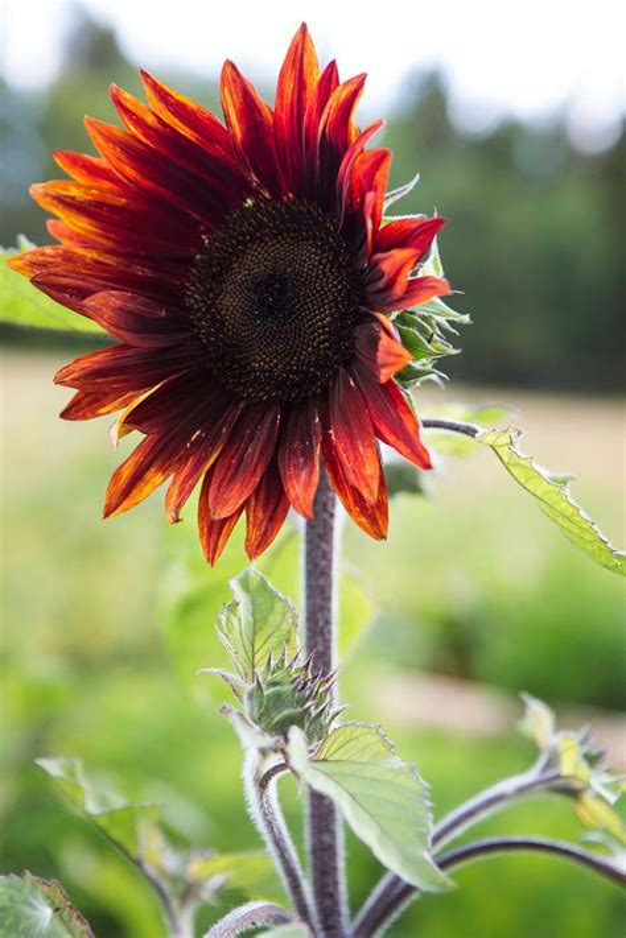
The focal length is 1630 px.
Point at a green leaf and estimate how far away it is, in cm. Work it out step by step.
Pixel: (374, 797)
Edges: (296, 727), (448, 888)
Apparent size = sqrt((448 - 296)^2 + (888 - 727)^2) = 221 px
True size: about 5.8 cm
Distance from the camera = focal length * true size / apparent size = 1630 * 5.8 / 221 = 42.8 cm
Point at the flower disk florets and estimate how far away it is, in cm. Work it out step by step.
Pixel: (276, 300)
Edges: (276, 202), (276, 397)
Apparent size = 397 - 202 = 195 px
True size: about 6.2 cm
Distance from the camera = focal length * true size / apparent size = 1630 * 6.2 / 195 = 51.8 cm
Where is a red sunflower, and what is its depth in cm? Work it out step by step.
Pixel: (241, 298)
Edges: (225, 65), (268, 544)
Apparent size = sqrt((268 - 225)^2 + (544 - 65)^2) = 481 px
True size: about 14.7 cm
Distance from the camera = focal length * true size / apparent size = 1630 * 14.7 / 481 = 49.8 cm
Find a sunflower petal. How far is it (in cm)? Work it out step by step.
Pixel: (295, 103)
Edges: (291, 189), (303, 23)
Apparent size = sqrt((303 - 291)^2 + (189 - 23)^2) = 166 px
True size: about 4.9 cm
Distance from the camera = focal length * true size / apparent size = 1630 * 4.9 / 166 = 48.1 cm
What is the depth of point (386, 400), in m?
0.46
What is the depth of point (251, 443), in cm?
49.4
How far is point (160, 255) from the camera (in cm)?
52.0
